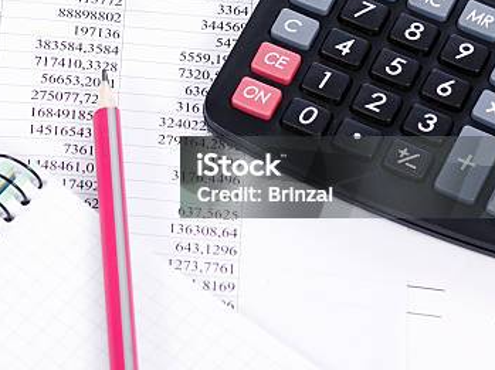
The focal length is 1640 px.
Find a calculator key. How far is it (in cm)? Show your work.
Pixel: (468, 165)
Edge pixels: (450, 196), (487, 133)
Size in the image = √((487 − 450)² + (196 − 133)²) = 73 px
True size ≈ 1.9 cm
Distance = focal length × true size ÷ size in the image = 1640 × 1.9 ÷ 73 = 42.7 cm
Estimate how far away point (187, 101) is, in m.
0.463
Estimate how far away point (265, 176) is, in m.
0.451
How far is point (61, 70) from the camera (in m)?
0.467
